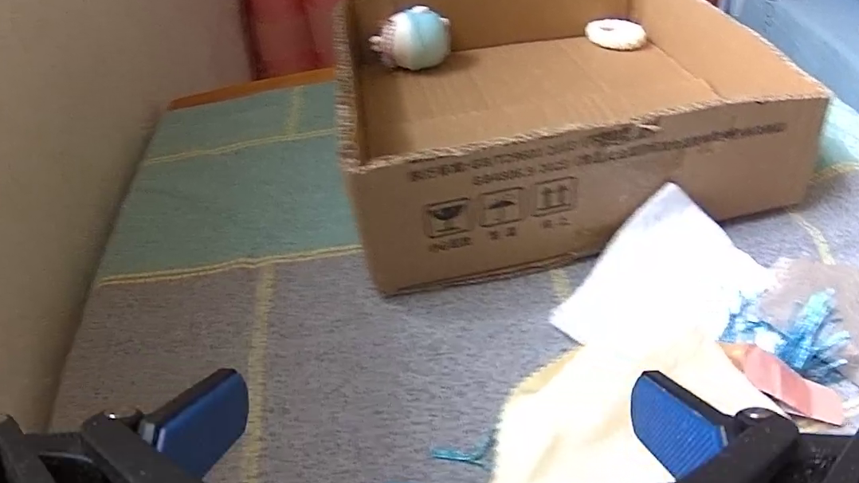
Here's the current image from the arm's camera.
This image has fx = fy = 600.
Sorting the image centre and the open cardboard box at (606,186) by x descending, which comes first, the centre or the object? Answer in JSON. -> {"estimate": "the object"}
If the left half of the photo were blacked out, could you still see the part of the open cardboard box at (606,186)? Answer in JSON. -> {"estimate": "yes"}
